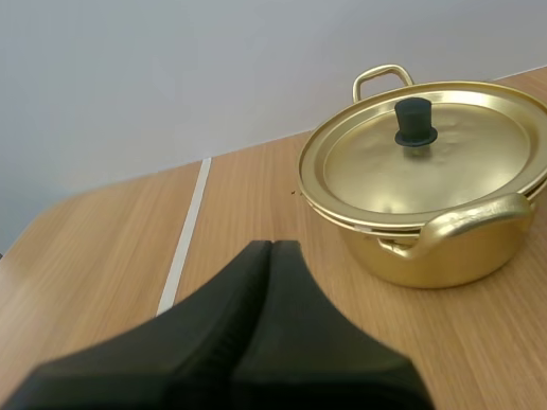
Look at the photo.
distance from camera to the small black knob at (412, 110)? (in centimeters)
Approximately 25.7 centimeters.
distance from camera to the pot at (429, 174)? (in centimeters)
Approximately 24.0 centimeters.
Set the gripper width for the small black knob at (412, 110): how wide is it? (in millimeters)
Approximately 20 millimeters.
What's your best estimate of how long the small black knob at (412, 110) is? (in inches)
Approximately 1.2 inches.
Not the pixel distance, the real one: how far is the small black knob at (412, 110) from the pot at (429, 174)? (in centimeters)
Approximately 4.3 centimeters.
